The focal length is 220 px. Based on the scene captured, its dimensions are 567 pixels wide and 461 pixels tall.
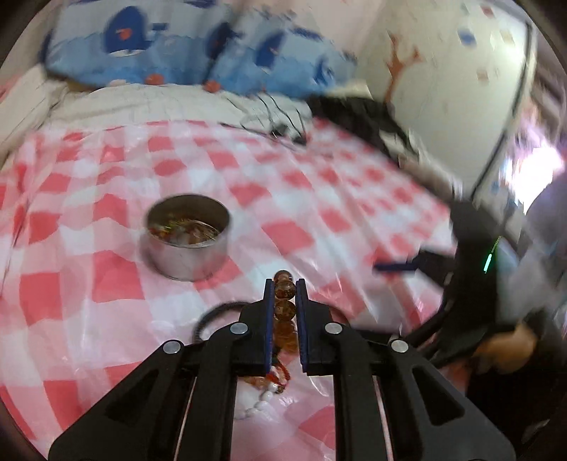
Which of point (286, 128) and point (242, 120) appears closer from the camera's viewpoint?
point (242, 120)

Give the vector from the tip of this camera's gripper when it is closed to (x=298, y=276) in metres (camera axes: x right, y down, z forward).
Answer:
(0.019, 0.019, 0.123)

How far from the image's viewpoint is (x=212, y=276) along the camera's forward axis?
22.8 centimetres

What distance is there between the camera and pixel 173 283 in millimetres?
198

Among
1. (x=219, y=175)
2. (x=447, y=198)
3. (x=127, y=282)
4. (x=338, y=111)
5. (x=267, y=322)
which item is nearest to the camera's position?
(x=267, y=322)

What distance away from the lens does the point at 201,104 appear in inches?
24.71

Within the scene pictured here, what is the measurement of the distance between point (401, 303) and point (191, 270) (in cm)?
26.9

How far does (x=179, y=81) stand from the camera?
2.474 feet

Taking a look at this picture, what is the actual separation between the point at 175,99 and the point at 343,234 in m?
0.708

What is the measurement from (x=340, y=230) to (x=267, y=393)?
263 mm

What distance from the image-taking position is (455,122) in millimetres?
975

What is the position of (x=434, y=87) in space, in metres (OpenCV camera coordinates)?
(1.049, -0.991, 0.979)

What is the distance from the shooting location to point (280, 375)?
0.486 feet

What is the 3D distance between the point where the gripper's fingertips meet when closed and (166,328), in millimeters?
111

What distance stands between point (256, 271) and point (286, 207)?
13.1 centimetres

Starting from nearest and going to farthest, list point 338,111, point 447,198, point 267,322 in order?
point 267,322 < point 447,198 < point 338,111

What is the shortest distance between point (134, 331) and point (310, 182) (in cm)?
38.9

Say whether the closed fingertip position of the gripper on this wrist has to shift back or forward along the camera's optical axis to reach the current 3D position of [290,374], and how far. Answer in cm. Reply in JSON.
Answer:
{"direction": "forward", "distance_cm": 3.5}

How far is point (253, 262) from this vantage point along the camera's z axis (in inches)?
9.72

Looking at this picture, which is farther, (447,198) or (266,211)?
(447,198)

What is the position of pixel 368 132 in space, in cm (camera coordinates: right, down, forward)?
(32.7, -37.4, 72.3)

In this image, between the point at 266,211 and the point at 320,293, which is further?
the point at 266,211

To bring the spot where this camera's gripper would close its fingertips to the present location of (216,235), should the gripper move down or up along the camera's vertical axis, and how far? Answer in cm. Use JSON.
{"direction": "up", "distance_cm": 2.9}

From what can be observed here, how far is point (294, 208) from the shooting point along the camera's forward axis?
0.339 metres

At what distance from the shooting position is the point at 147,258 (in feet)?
0.684

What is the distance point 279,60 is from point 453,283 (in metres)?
1.115

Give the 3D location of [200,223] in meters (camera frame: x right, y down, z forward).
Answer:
(-0.104, -0.009, 0.264)
